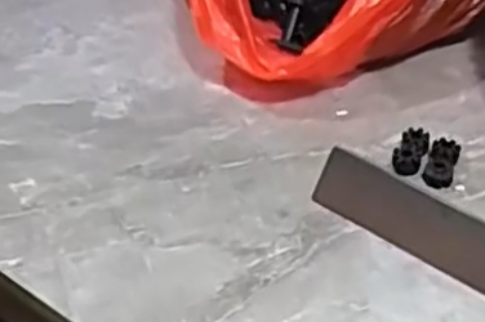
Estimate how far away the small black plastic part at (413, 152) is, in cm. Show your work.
Edges: (421, 128), (399, 176)
True size ≈ 3.4 cm
Size in the image = sqrt((421 - 399)^2 + (176 - 128)^2) = 53 px
Focal length ≈ 850 px
Depth = focal length * true size / size in the image = 850 * 3.4 / 53 = 54.5 cm
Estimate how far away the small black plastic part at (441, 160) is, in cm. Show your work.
Edges: (447, 138), (433, 189)
True size ≈ 3.3 cm
Size in the image = sqrt((447 - 433)^2 + (189 - 138)^2) = 53 px
Depth = focal length * true size / size in the image = 850 * 3.3 / 53 = 52.9 cm
